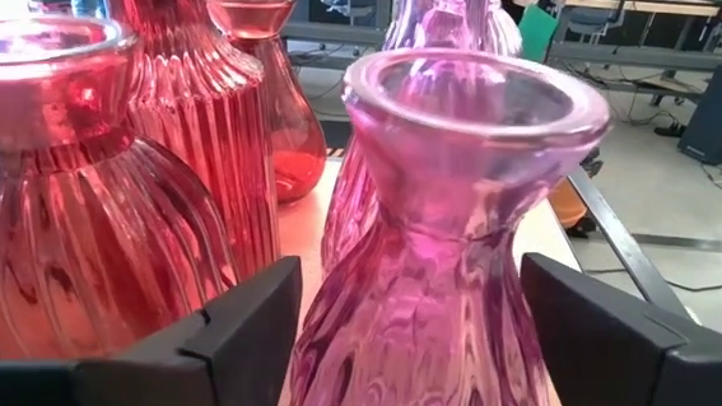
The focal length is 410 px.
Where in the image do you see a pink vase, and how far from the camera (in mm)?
(448,227), 85 mm

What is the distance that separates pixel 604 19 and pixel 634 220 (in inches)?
58.95

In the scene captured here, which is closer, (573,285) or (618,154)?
(573,285)

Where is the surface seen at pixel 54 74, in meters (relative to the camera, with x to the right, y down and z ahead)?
(-0.053, -0.022, 0.072)

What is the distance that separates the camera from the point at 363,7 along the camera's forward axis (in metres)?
2.817

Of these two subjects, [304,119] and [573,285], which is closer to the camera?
[573,285]

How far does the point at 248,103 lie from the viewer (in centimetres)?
14.1

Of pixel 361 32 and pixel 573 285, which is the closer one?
pixel 573 285

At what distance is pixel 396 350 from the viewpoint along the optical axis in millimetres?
94

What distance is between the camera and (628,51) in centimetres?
283.5

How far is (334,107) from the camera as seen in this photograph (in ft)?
9.400

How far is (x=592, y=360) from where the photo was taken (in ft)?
0.245

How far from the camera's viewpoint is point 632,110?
3.155 meters

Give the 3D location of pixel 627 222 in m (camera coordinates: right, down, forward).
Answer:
(1.332, 0.095, 2.010)

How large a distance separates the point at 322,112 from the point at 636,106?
8.153 ft

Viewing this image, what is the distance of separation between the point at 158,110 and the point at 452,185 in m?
0.095

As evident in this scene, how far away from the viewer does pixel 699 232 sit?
1973 mm

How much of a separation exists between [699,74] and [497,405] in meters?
4.233
